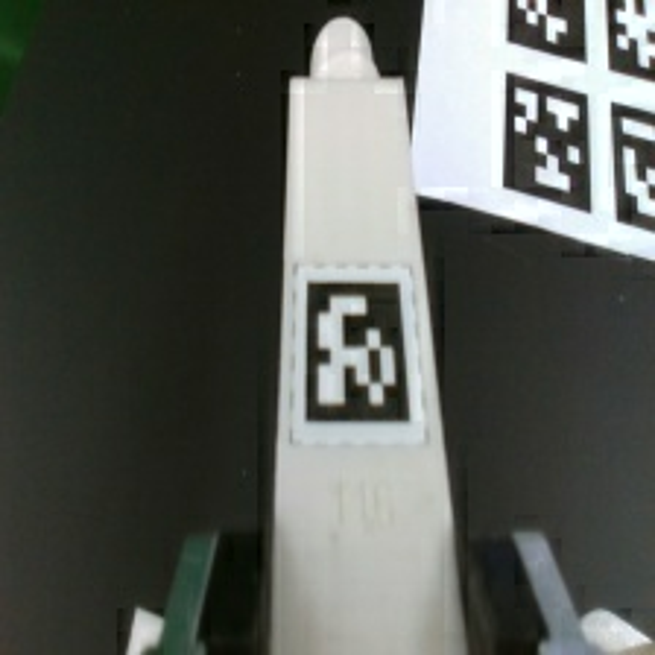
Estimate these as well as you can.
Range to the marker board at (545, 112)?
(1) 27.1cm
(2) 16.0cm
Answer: 1
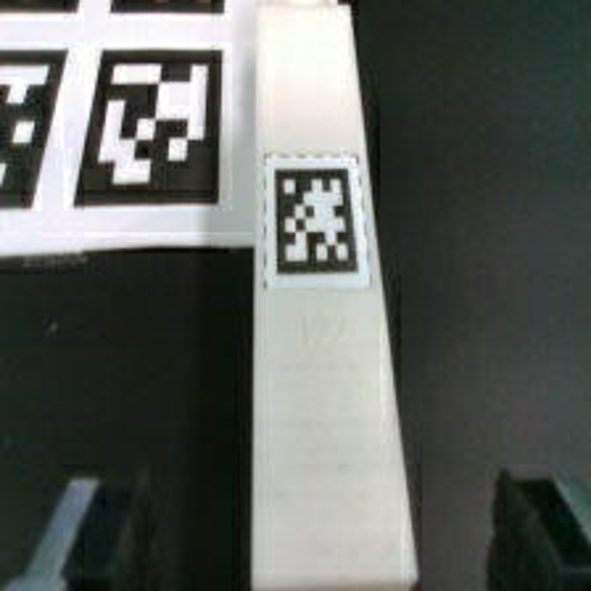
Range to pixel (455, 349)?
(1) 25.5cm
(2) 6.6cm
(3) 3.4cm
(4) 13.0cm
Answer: 4
